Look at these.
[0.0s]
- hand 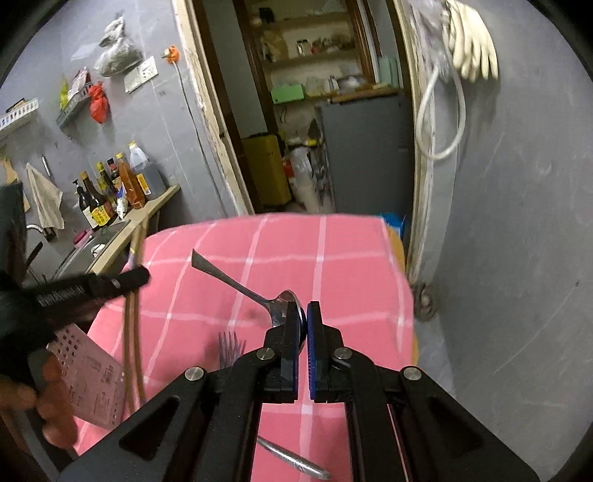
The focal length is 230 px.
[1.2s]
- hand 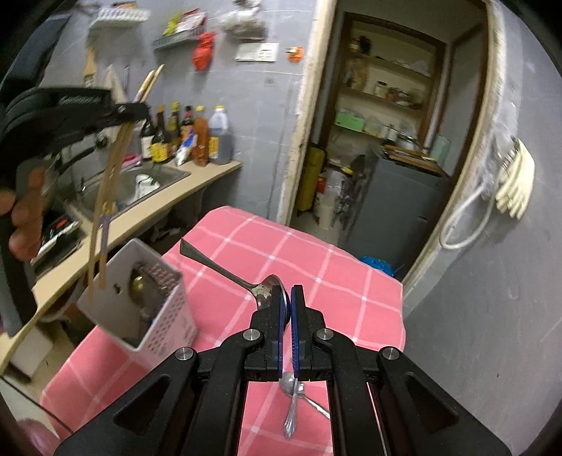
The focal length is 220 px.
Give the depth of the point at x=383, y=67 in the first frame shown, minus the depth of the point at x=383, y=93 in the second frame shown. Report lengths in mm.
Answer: -529
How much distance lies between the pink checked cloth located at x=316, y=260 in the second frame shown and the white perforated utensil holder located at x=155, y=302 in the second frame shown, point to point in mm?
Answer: 339
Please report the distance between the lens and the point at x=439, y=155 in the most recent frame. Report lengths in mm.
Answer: 1086
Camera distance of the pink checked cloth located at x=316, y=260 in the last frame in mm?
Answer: 469
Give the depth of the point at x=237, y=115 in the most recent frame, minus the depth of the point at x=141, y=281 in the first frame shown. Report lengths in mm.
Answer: 640
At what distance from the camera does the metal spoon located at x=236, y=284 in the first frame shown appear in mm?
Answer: 176
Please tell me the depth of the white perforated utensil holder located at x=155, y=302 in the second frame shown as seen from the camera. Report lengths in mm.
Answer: 227
